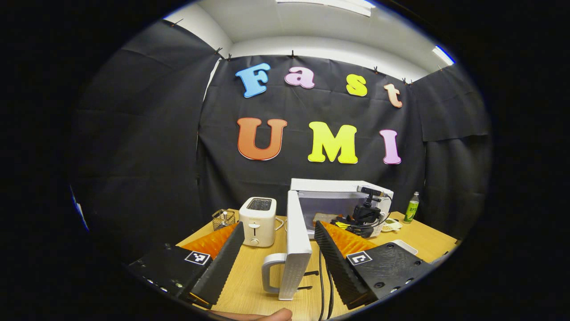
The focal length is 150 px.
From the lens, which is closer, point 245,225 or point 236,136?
point 245,225

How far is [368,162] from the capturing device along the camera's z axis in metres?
0.800

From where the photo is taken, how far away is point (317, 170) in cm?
82.8

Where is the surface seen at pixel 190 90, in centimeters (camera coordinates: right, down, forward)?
(-54.9, -48.8, 61.3)

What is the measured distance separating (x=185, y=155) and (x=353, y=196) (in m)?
0.843

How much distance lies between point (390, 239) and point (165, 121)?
122.1cm

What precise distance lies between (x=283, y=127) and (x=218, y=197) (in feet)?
2.086

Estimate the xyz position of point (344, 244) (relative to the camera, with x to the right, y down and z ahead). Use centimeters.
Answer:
(5.0, 7.4, 8.9)

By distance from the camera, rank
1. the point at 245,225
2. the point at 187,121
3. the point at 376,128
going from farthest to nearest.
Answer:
1. the point at 376,128
2. the point at 187,121
3. the point at 245,225

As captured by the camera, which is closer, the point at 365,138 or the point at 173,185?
the point at 173,185

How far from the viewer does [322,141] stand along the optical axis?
836 mm

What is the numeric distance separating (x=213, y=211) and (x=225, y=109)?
75.1cm

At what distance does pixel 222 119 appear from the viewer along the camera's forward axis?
79.2cm

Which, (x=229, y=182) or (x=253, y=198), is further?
(x=229, y=182)

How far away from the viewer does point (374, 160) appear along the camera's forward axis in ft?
2.593

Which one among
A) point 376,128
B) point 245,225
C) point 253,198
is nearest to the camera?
point 245,225

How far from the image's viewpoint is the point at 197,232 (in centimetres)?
40.9

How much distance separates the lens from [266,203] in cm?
51.4

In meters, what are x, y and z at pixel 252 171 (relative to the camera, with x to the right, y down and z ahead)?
(-0.176, 0.059, 0.807)

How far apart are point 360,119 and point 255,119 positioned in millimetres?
696

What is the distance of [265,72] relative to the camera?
0.835 m

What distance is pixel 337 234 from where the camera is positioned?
110 millimetres

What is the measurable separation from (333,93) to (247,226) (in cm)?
99.6
